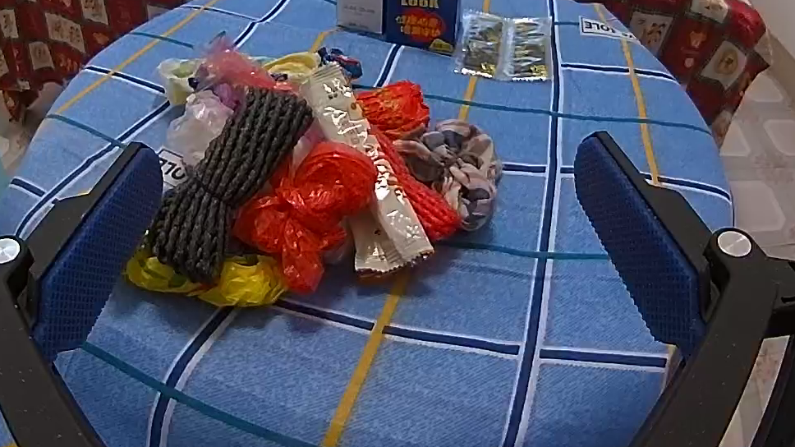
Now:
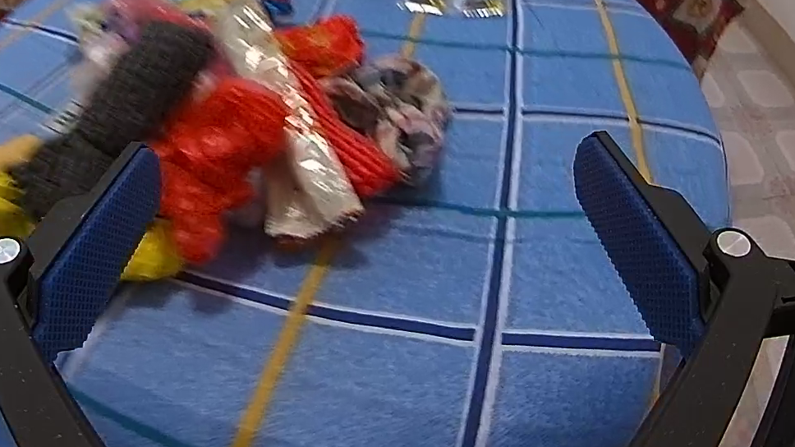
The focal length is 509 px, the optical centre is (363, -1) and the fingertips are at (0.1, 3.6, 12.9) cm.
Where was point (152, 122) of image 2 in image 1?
[261, 176]
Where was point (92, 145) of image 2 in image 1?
[213, 197]
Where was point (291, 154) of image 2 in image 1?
[375, 205]
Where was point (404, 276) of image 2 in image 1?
[462, 304]
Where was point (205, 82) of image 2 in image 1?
[304, 144]
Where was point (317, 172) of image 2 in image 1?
[396, 220]
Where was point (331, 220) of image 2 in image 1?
[408, 258]
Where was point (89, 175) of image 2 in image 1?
[210, 221]
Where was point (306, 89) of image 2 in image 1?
[384, 150]
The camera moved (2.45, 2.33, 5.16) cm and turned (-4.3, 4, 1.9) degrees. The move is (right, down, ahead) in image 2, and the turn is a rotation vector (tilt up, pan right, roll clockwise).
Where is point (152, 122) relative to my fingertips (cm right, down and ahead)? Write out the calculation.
Same point in image 1: (261, 176)
Lens distortion: too large to triangulate
Depth ≈ 20.7 cm
Right of the camera ≈ -9.3 cm
Down from the camera ≈ 5.4 cm
Offset = (right, down, depth) − fingertips = (-9.3, 5.4, 20.7) − (0.1, 3.6, 12.9) = (-9.4, 1.8, 7.8) cm
Between the fingers? no
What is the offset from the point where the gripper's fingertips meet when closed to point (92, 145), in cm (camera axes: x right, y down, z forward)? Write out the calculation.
Same point in image 1: (213, 197)
Lens distortion: too large to triangulate
Depth ≈ 18.6 cm
Right of the camera ≈ -11.4 cm
Down from the camera ≈ 6.2 cm
Offset = (right, down, depth) − fingertips = (-11.4, 6.2, 18.6) − (0.1, 3.6, 12.9) = (-11.5, 2.6, 5.7) cm
Between the fingers? no
